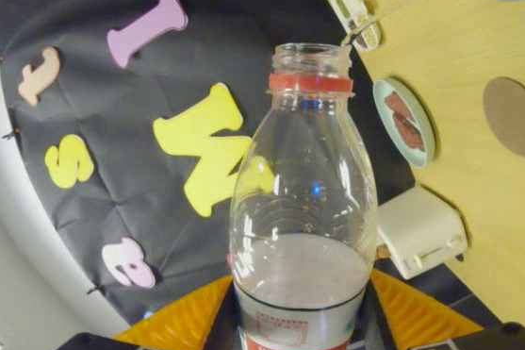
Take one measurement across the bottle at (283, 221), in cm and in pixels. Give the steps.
Actual size ≈ 5.6 cm
Edge pixels: (230, 221), (376, 221)
Apparent size = 376 - 230 = 146 px
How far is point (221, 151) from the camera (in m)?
0.831
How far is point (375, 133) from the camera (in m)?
0.802
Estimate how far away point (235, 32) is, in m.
0.783
